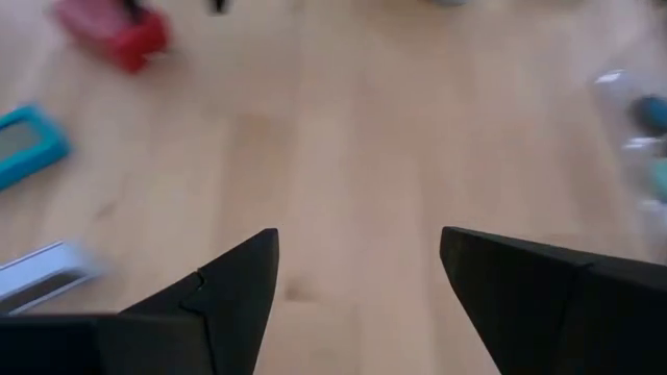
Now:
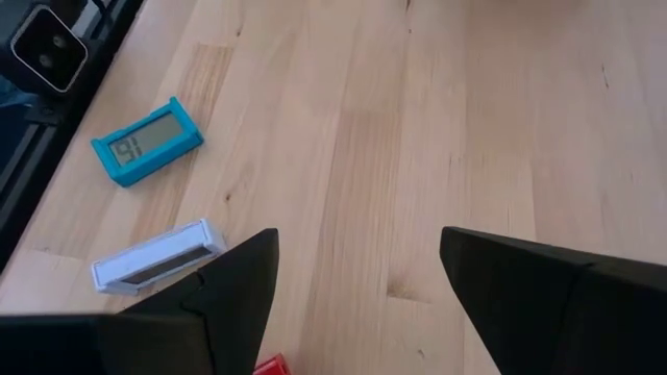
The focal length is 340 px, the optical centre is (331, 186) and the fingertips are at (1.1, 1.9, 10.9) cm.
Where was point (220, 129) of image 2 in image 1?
[92, 138]
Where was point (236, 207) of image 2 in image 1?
[112, 226]
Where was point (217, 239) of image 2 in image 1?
[88, 261]
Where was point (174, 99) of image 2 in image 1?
[31, 105]
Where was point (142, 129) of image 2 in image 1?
out of view
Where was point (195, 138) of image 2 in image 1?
[56, 149]
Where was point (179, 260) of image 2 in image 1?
[40, 289]
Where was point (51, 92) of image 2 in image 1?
out of view
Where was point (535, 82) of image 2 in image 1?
[413, 88]
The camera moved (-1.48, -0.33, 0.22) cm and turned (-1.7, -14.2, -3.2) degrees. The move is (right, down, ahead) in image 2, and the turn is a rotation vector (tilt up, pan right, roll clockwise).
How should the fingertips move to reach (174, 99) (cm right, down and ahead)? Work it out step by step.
Match in image 1: (31, 105)
Lens distortion: small, but the shift is too small to rely on once the turn is undone
Estimated depth: about 23.6 cm
Right of the camera = (x - centre x) * depth / focal length = (174 - 331) * 23.6 / 340 = -10.9 cm
Down from the camera = (y - centre y) * depth / focal length = (99 - 186) * 23.6 / 340 = -6.0 cm
From the fingertips = (right, down, depth) - fingertips = (-10.9, -6.0, 23.6) - (1.1, 1.9, 10.9) = (-12.0, -7.9, 12.7) cm
Between the fingers? no
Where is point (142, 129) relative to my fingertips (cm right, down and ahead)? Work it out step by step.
Match in image 1: out of view, so can't triangulate
Estimated depth: about 23.2 cm
Right of the camera: about -13.1 cm
Down from the camera: about -3.9 cm
From the fingertips = (right, down, depth) - fingertips = (-13.1, -3.9, 23.2) - (1.1, 1.9, 10.9) = (-14.2, -5.8, 12.3) cm
Between the fingers? no
